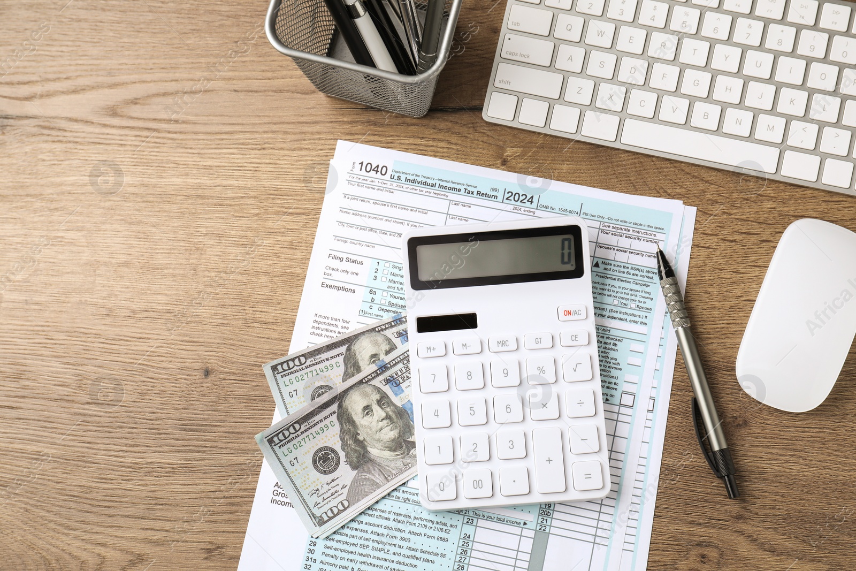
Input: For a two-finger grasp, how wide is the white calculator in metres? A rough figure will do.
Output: 0.10
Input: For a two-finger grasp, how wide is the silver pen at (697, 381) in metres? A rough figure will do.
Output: 0.01
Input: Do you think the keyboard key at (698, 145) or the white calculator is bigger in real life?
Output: white calculator
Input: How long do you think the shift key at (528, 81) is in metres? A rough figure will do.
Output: 0.04
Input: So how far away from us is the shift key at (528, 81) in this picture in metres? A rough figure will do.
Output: 0.38
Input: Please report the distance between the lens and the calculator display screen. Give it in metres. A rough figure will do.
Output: 0.37
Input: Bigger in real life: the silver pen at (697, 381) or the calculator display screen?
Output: silver pen
